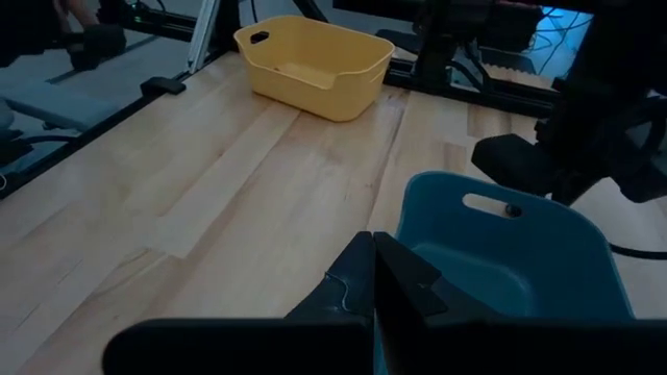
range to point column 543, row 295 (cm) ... 27.4
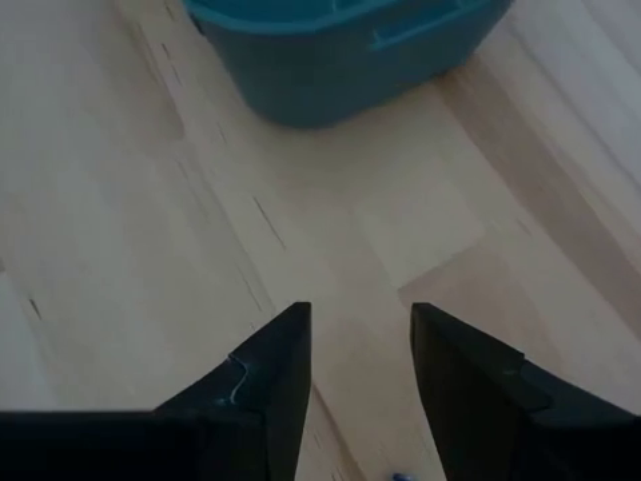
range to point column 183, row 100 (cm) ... 19.9
